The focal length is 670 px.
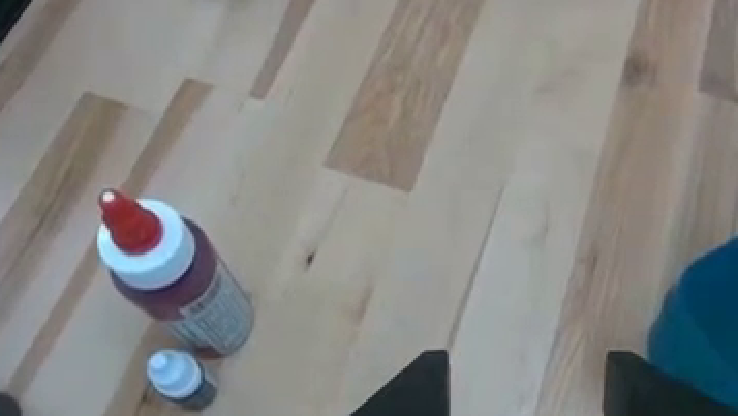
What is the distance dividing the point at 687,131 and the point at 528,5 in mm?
117

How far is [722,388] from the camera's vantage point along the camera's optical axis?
0.764 feet

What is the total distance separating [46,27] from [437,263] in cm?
24.8

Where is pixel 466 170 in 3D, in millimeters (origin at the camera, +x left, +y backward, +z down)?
(-51, -345, -19)

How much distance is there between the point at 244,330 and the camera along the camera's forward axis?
30.5 cm

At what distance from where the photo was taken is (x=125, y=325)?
0.316 meters

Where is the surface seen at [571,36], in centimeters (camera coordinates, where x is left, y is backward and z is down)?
(-11.7, -38.1, -9.8)

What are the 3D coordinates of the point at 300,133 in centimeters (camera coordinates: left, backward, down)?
(3.3, -35.8, -3.8)

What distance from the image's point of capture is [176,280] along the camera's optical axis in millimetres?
236

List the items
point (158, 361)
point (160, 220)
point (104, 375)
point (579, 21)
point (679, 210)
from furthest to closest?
1. point (579, 21)
2. point (679, 210)
3. point (104, 375)
4. point (158, 361)
5. point (160, 220)

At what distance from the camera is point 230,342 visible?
0.978 ft

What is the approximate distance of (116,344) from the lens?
31.2 centimetres

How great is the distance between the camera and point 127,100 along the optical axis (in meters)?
0.371

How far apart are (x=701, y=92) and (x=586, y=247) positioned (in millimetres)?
122

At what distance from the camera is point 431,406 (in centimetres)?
8.3

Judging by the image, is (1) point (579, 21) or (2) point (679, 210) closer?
(2) point (679, 210)

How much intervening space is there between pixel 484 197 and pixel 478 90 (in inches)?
2.58

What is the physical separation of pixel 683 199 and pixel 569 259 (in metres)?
0.072

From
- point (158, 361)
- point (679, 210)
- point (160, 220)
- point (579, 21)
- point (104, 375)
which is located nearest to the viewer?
point (160, 220)

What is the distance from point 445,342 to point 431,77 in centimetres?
14.8

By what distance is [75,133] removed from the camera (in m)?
0.363

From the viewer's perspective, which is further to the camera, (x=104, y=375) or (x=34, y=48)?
(x=34, y=48)

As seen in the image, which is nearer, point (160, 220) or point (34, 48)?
point (160, 220)
